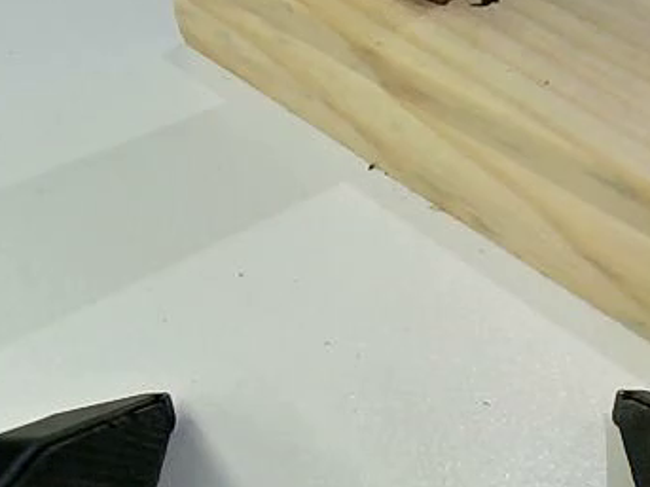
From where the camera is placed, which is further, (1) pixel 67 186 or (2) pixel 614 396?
(1) pixel 67 186

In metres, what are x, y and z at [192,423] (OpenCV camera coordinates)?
(-0.024, 0.032, 0.103)

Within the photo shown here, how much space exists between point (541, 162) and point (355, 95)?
0.052 m

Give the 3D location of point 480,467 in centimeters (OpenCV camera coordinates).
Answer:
(2.6, 3.8, 9.0)

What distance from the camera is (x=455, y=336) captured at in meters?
0.110

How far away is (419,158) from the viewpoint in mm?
137

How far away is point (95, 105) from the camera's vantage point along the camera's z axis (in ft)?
0.564

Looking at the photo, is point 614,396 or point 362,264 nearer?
point 614,396

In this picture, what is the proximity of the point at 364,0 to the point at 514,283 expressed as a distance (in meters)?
0.076

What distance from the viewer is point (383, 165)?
0.148 meters

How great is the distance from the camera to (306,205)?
0.464 ft

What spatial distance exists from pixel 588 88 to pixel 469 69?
24 millimetres

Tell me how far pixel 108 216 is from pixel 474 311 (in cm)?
8.5

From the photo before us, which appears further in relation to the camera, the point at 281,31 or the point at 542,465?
the point at 281,31

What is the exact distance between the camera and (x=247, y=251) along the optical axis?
0.433 ft

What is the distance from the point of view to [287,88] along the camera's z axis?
0.166m

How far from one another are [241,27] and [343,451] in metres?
0.120

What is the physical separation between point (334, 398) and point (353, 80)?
0.255ft

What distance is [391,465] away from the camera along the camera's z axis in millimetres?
93

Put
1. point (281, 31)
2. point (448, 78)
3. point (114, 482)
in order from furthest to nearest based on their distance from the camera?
point (281, 31) > point (448, 78) > point (114, 482)

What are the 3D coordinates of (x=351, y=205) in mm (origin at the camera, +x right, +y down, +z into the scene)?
(6, -9, 140)

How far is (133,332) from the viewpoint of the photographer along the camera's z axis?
0.118m

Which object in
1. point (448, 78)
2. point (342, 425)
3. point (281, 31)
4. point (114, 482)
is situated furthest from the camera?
point (281, 31)
